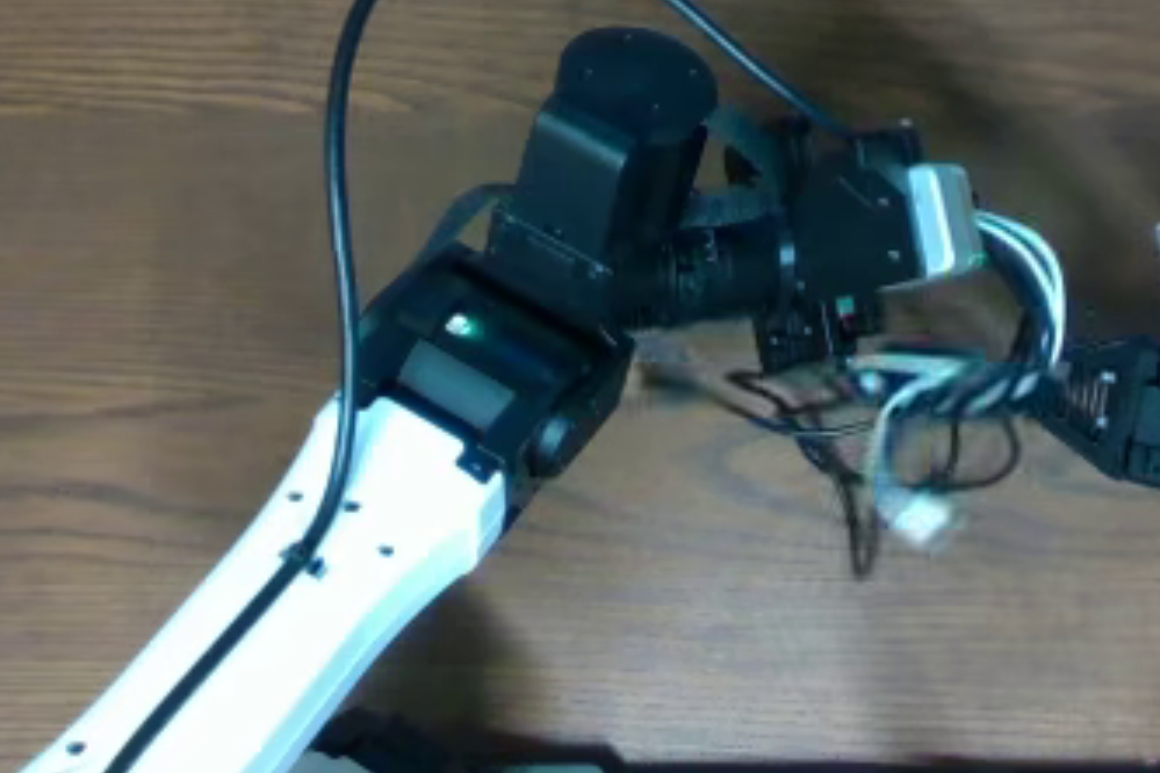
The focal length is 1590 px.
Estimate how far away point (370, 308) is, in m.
0.553
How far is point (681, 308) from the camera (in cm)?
60.6
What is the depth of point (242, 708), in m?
0.453
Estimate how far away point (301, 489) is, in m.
0.497
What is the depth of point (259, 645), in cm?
46.3
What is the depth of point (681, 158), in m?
0.549
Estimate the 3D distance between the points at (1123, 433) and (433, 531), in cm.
35.1
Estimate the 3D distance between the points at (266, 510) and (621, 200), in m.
0.151
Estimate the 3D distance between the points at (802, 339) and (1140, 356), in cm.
18.2
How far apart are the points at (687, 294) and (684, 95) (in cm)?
9.2
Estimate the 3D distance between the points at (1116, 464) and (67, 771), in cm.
45.7
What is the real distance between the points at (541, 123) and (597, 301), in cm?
7.0
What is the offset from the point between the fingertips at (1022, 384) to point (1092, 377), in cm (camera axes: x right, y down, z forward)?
3.5, -0.3, 0.0
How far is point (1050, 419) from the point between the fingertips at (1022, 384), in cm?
3.9
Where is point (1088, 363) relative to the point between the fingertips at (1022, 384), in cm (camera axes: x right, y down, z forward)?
2.4, -1.5, -4.6
